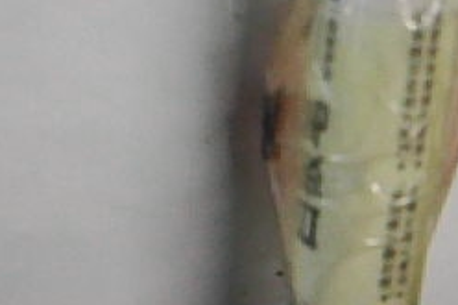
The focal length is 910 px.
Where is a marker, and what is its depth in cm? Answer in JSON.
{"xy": [373, 52], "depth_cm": 9.1}
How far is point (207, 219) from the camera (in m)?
0.12
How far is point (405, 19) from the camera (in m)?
0.10
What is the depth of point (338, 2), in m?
0.10
